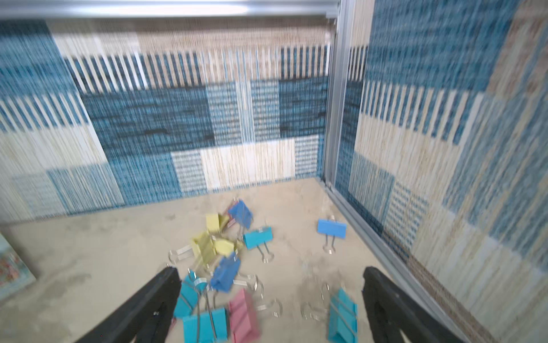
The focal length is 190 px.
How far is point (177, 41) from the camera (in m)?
0.401
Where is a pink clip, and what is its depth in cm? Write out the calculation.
Position in the image: (242, 315)
Edges: (229, 319), (256, 313)
Size in the image = √((256 − 229)² + (319 − 313)²) = 28 px
Real size ≈ 3.8 cm
Distance = focal length × real size ÷ size in the image = 190 × 3.8 ÷ 28 = 25.8 cm
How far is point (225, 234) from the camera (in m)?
0.391
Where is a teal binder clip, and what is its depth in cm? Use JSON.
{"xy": [257, 237], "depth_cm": 35.8}
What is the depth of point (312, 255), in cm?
33.8
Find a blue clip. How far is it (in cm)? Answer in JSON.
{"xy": [225, 273], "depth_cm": 29.4}
